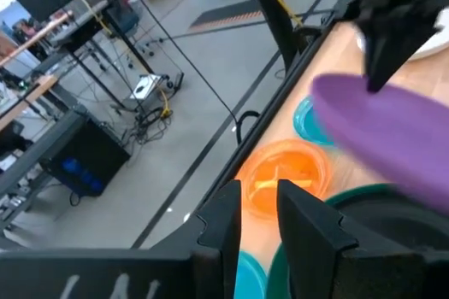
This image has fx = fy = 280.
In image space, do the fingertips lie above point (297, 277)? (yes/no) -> Yes
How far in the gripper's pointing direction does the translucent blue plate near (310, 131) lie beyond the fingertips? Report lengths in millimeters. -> 381 millimetres
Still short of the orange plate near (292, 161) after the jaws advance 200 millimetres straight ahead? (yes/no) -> Yes
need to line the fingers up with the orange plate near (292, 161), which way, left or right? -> Right
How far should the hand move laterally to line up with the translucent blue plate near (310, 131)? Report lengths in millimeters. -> 126 millimetres right
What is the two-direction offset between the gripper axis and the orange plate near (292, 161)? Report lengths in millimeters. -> 90 millimetres right, 126 millimetres down
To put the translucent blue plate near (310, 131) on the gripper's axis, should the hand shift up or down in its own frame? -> Down
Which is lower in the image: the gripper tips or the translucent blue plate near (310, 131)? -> The gripper tips
